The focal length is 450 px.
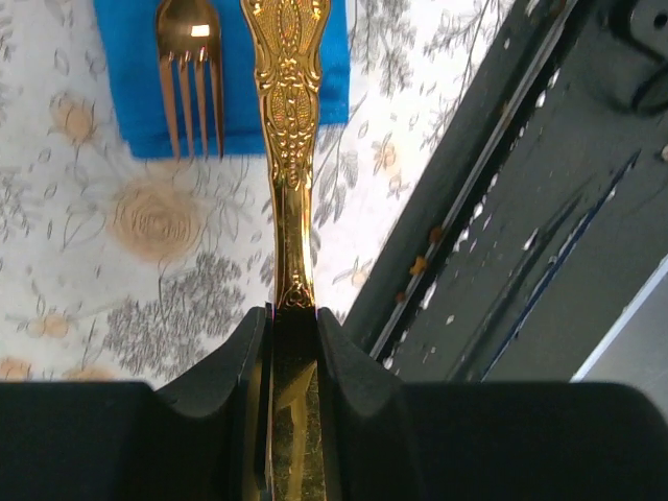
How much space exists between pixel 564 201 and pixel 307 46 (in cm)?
17.3

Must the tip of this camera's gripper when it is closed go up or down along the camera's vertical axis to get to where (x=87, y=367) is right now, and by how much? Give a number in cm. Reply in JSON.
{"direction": "down", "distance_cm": 4.2}

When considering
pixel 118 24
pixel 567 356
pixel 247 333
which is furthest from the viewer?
pixel 567 356

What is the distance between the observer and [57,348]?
22.0 centimetres

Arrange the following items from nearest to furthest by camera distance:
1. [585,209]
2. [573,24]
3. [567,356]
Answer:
1. [573,24]
2. [585,209]
3. [567,356]

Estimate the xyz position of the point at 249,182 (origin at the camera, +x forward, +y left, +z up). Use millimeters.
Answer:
(204, 39, 31)

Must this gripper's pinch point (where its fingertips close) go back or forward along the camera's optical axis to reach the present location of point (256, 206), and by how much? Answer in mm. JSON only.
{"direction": "forward", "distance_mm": 61}

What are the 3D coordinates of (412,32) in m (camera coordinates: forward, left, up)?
(0.191, -0.033, 0.091)

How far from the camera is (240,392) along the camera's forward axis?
74 millimetres

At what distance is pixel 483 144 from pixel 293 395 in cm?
15.5

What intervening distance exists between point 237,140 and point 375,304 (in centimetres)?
11.8

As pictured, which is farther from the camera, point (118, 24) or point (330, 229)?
point (330, 229)

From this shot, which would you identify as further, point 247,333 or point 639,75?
point 639,75

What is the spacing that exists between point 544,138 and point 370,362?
17.4 cm

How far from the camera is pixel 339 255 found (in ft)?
0.75

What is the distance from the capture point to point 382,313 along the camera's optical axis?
250mm

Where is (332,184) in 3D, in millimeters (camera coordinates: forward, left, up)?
(212, 1, 31)

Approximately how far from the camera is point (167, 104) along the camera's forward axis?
0.17m

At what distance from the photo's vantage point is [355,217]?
8.72 inches

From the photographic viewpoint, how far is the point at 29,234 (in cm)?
19.4

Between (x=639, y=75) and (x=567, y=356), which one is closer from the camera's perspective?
(x=639, y=75)

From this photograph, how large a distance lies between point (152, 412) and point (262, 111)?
4.01 inches

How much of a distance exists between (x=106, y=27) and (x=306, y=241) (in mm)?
111

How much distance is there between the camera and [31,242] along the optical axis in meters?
0.20

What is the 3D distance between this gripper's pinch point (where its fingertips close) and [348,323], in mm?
103

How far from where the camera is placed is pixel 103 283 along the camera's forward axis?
210 mm

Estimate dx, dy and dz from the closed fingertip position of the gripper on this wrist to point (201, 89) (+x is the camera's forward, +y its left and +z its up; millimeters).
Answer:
(17, 36, 81)
